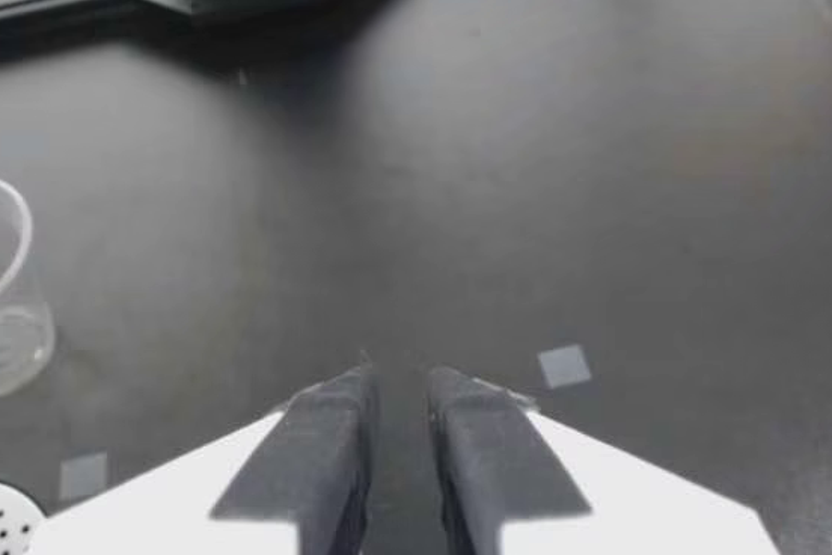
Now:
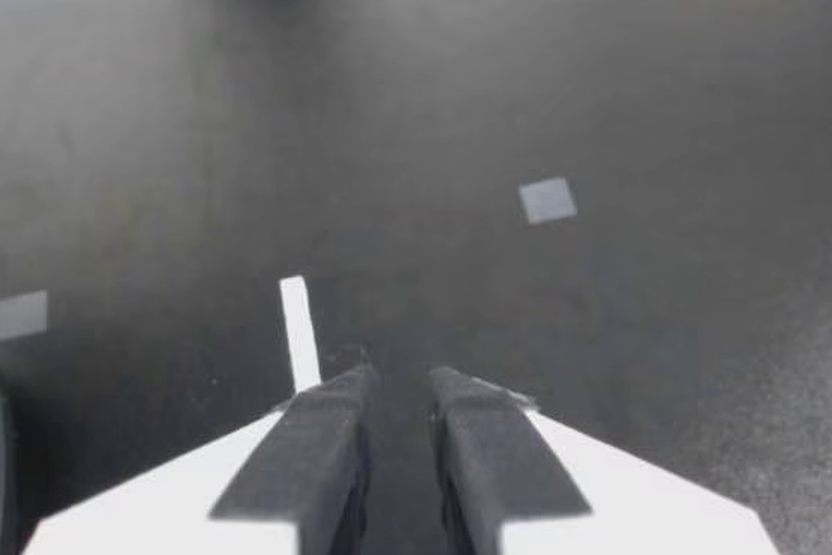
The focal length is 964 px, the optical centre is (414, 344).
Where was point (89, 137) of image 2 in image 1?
[145, 310]
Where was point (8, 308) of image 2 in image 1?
[71, 468]
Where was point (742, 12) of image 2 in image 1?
[734, 191]
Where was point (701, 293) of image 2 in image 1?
[706, 453]
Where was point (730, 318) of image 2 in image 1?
[733, 478]
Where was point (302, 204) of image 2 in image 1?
[338, 372]
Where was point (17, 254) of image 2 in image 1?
[79, 419]
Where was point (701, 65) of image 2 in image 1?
[699, 240]
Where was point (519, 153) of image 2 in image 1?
[535, 322]
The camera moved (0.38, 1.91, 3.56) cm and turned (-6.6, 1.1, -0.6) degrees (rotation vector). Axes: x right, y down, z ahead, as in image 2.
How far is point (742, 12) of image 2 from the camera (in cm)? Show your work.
Same point in image 1: (734, 191)
Lens distortion: small
Corrected for the turn = (734, 191) rotated by (6.6, -1.1, 0.6) degrees = (724, 79)
Shift in y = 79 - 12 = 67 px
Pixels from centre = 79 - 344 = -265 px
Depth = (focal length · move down - pixels from centre · move ahead) / shift = (964 · 1.91 - (-265) · 3.56) / 67 = (1841.24 - (-943.4)) / 67 = 2784.64 / 67 = 41.6 cm
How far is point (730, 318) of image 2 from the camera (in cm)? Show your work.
Same point in image 1: (733, 478)
Lens distortion: small
Corrected for the turn = (733, 478) rotated by (6.6, -1.1, 0.6) degrees = (709, 369)
Shift in y = 369 - 318 = 51 px
Pixels from centre = 369 - 344 = 25 px
Depth = (focal length · move down - pixels from centre · move ahead) / shift = (964 · 1.91 - 25 · 3.56) / 51 = (1841.24 - 89) / 51 = 1752.24 / 51 = 34.4 cm
